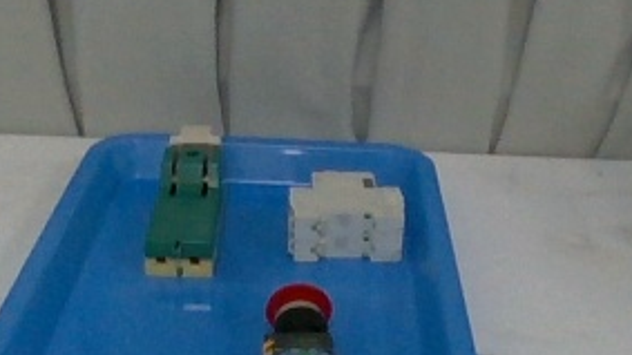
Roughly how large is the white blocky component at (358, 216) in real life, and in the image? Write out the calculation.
Real size ≈ 7.5 cm
Opposite edges: (289, 216), (403, 216)
Size in the image = 403 − 289 = 114 px
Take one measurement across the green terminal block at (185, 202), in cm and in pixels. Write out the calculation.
Real size ≈ 4.3 cm
Opposite edges: (157, 199), (219, 206)
Size in the image = √((219 − 157)² + (206 − 199)²) = 62 px
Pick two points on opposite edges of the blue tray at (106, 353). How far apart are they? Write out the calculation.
Real size ≈ 26.1 cm
Opposite edges: (15, 280), (463, 305)
Size in the image = √((463 − 15)² + (305 − 280)²) = 449 px
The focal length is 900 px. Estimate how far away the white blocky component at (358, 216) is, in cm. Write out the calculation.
Depth = focal length × real size ÷ size in the image = 900 × 7.5 ÷ 114 = 59.2 cm
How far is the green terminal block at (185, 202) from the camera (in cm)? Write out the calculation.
Depth = focal length × real size ÷ size in the image = 900 × 4.3 ÷ 62 = 62.4 cm
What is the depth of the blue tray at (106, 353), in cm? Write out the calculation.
Depth = focal length × real size ÷ size in the image = 900 × 26.1 ÷ 449 = 52.3 cm
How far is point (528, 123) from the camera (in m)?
0.74
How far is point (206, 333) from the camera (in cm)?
53.5
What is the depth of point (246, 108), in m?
0.72
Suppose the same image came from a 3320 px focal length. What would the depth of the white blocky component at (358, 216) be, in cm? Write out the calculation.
Depth = focal length × real size ÷ size in the image = 3320 × 7.5 ÷ 114 = 218.4 cm
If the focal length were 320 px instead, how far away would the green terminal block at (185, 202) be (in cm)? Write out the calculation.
Depth = focal length × real size ÷ size in the image = 320 × 4.3 ÷ 62 = 22.2 cm
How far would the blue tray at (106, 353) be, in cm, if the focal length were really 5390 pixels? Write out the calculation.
Depth = focal length × real size ÷ size in the image = 5390 × 26.1 ÷ 449 = 313.3 cm
